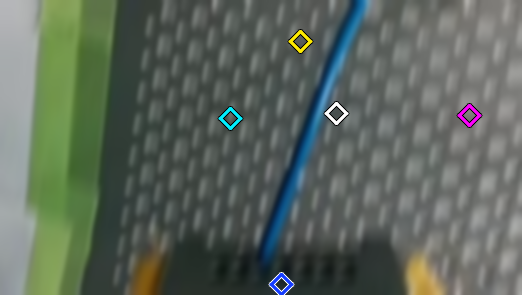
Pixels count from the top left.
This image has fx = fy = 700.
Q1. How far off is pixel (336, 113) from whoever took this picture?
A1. 40.1 cm or so.

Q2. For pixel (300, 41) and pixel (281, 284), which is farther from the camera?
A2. Pixel (300, 41) is the farther one.

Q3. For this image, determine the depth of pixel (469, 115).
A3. 37.9 cm, roughly.

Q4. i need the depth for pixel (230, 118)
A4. Depth: 42.0 cm.

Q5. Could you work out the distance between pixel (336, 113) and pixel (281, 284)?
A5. Somewhere around 29.2 cm.

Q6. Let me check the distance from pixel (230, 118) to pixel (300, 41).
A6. About 6.2 cm apart.

